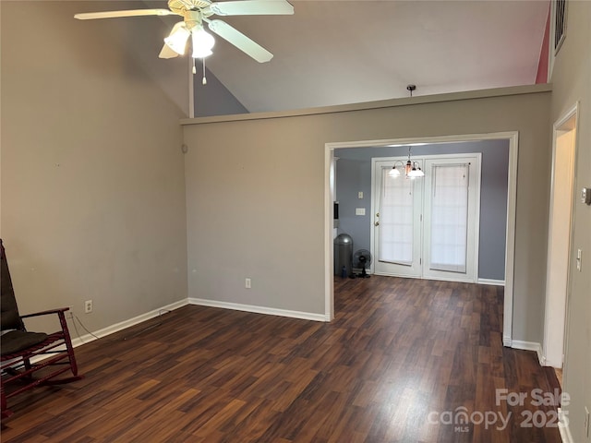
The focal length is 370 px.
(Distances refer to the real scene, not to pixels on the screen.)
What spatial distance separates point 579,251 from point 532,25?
2923mm

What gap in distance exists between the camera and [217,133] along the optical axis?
4715mm

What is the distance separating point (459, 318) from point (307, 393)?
2.45 meters

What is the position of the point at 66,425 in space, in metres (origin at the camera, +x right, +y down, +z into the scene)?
(-1.49, 1.32, 2.41)

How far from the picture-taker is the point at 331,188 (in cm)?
424

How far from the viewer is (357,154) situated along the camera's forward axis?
680 cm

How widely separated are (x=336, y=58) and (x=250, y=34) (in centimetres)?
115

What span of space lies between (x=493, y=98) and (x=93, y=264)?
13.9 feet

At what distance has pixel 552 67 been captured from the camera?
10.7 ft

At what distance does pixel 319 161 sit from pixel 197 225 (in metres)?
1.90

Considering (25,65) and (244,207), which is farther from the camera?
(244,207)

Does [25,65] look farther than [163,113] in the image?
No

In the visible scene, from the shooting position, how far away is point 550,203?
3.12m

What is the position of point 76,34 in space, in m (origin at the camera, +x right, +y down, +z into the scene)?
(-2.09, -1.79, 3.56)

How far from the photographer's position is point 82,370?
3.15 meters

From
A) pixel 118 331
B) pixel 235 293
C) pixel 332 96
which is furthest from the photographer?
pixel 332 96

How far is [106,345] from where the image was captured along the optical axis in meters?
3.67

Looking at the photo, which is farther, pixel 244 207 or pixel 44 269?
pixel 244 207

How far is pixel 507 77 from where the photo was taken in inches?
192

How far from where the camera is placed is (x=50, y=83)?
3.35m

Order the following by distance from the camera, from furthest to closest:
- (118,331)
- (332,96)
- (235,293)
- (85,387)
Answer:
(332,96), (235,293), (118,331), (85,387)

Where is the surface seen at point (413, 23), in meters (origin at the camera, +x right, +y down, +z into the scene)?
(1.27, -2.14, 4.03)

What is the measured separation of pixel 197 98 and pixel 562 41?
4187 millimetres
